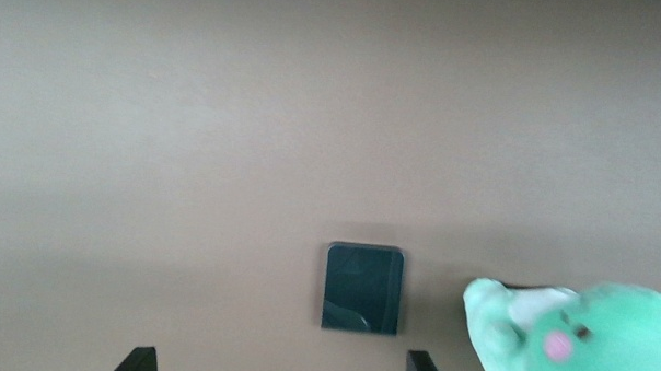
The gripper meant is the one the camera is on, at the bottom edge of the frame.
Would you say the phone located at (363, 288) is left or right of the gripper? Right.
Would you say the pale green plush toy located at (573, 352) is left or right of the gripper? Right.
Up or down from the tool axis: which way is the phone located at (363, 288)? Down.
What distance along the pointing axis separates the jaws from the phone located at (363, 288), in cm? 23.5 centimetres.
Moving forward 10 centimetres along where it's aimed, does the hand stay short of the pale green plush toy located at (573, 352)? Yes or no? No.
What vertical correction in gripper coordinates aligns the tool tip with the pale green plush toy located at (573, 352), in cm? Down 3.6 centimetres.
